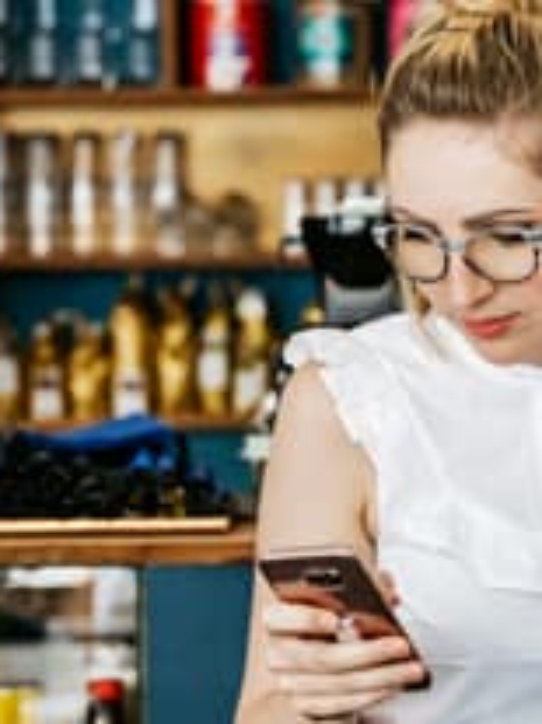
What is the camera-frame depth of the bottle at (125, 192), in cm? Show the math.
Edges: (122, 130), (124, 256)
Actual span across the view ≈ 31.0 cm
Span in pixels = sqrt((124 - 122)^2 + (256 - 130)^2) = 126 px
Focal length ≈ 2450 px
Distance = focal length * actual span / span in pixels = 2450 * 31.0 / 126 = 602.8 cm
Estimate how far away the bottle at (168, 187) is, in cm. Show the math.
Edges: (166, 131), (169, 259)
Actual span across the view ≈ 31.2 cm
Span in pixels = sqrt((169 - 166)^2 + (259 - 131)^2) = 128 px
Distance = focal length * actual span / span in pixels = 2450 * 31.2 / 128 = 597.2 cm
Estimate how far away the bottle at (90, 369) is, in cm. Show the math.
Edges: (89, 320), (87, 422)
Actual span across the view ≈ 25.1 cm
Span in pixels = sqrt((89 - 87)^2 + (422 - 320)^2) = 102 px
Distance = focal length * actual span / span in pixels = 2450 * 25.1 / 102 = 602.9 cm
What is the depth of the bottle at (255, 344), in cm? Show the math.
Edges: (254, 285), (251, 417)
Actual span across the view ≈ 32.3 cm
Span in pixels = sqrt((254 - 251)^2 + (417 - 285)^2) = 132 px
Distance = focal length * actual span / span in pixels = 2450 * 32.3 / 132 = 599.5 cm
